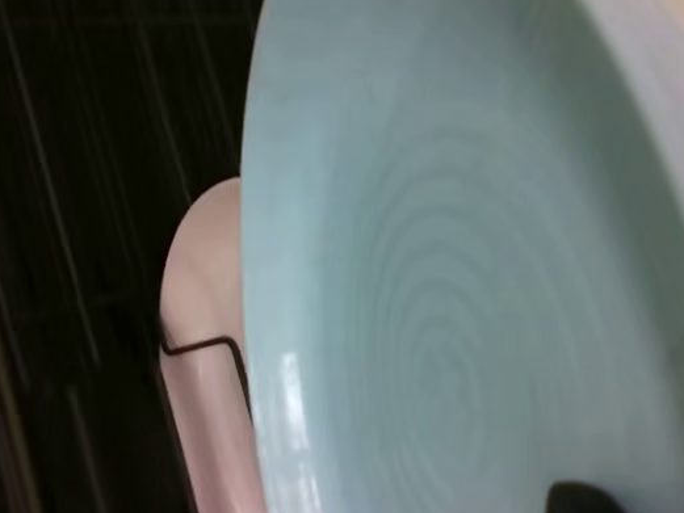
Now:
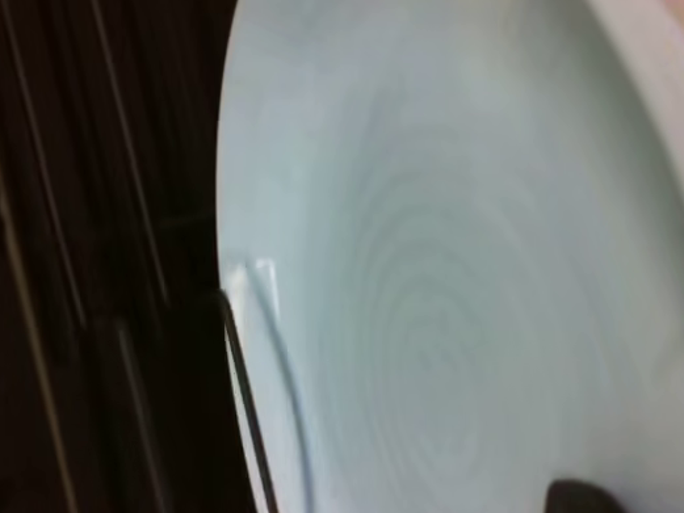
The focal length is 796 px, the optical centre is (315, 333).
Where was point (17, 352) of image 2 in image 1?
out of view
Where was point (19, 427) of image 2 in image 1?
out of view
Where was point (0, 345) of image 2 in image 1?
out of view
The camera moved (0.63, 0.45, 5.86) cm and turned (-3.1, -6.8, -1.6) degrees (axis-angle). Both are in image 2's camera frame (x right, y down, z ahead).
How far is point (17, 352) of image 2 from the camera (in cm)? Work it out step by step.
In image 1: out of view, so can't triangulate
Depth: about 28.1 cm
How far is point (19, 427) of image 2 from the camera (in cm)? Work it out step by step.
In image 1: out of view, so can't triangulate
Depth: about 28.0 cm
